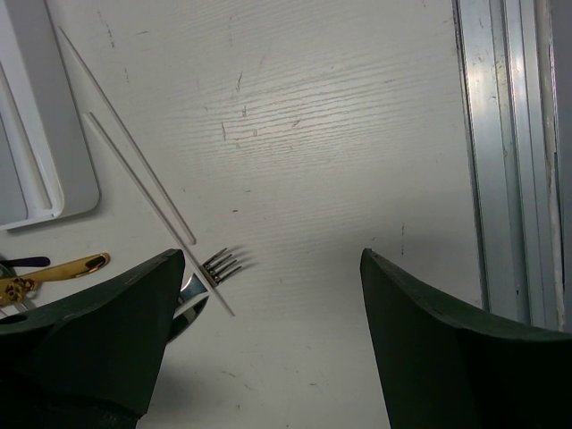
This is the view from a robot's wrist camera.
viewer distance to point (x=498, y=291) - 11 inches.
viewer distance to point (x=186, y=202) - 13 inches.
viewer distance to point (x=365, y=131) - 11 inches.
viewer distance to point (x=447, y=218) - 11 inches.
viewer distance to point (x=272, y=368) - 13 inches.
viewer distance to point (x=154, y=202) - 13 inches.
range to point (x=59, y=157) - 12 inches.
